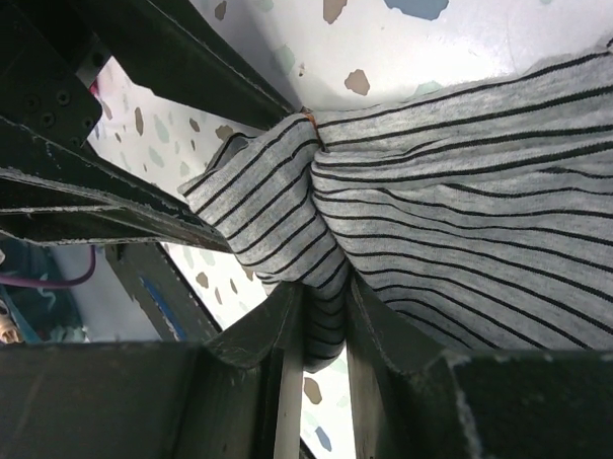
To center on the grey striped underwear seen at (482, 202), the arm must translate right.
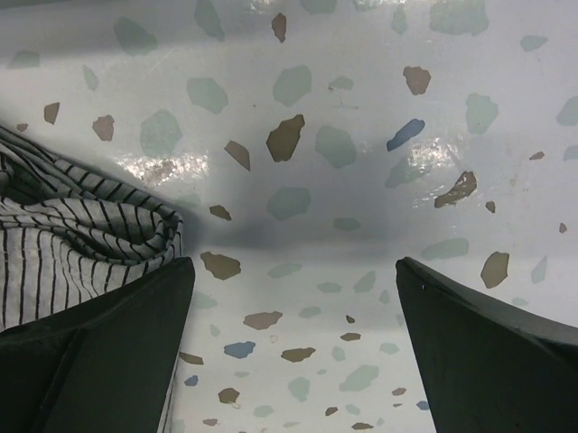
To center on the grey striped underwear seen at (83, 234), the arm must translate left.
